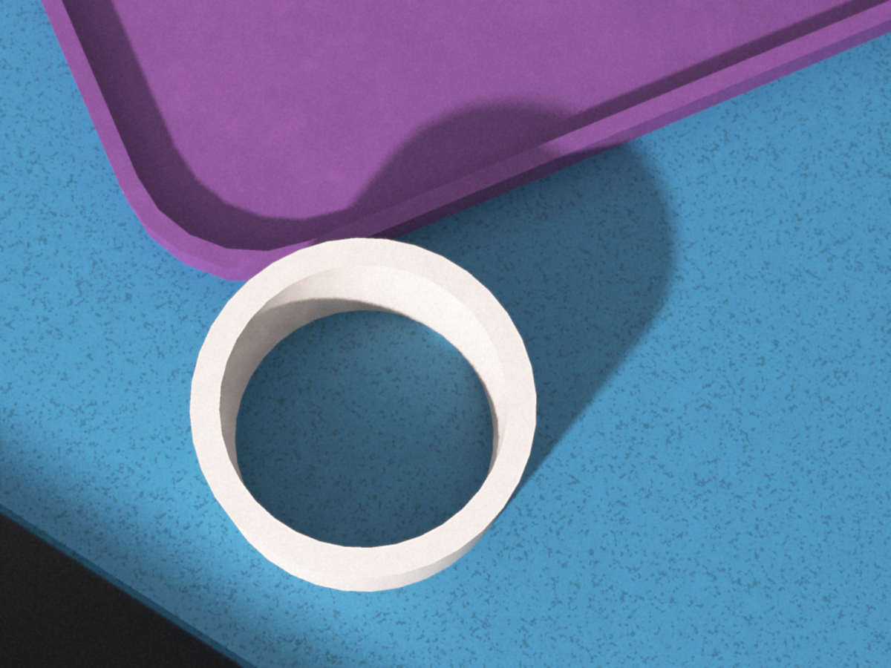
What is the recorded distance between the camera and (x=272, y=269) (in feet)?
1.349

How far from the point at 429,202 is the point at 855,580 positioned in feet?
0.548

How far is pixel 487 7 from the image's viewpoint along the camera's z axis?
48.1cm

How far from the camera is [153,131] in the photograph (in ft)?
1.530

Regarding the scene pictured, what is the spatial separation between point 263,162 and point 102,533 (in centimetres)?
12.0

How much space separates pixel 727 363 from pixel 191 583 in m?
0.171

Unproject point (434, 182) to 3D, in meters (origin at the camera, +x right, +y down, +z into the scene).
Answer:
(-0.003, -0.046, 0.467)

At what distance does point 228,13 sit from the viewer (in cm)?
47.7

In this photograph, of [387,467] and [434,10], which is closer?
[387,467]

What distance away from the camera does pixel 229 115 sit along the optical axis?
0.469 metres

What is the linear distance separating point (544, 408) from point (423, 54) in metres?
0.117

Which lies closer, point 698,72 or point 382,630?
point 382,630

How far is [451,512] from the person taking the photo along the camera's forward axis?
446mm

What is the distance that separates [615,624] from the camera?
0.441 metres

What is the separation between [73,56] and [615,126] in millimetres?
164

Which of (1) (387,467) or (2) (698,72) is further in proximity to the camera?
(2) (698,72)

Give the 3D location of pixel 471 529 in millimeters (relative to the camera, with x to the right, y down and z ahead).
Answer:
(7, 51, 397)

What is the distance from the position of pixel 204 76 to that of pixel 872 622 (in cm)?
25.8

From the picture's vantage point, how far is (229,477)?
1.303ft

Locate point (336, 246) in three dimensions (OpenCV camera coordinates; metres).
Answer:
(-0.029, -0.024, 0.414)

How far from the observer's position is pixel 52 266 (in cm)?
45.8
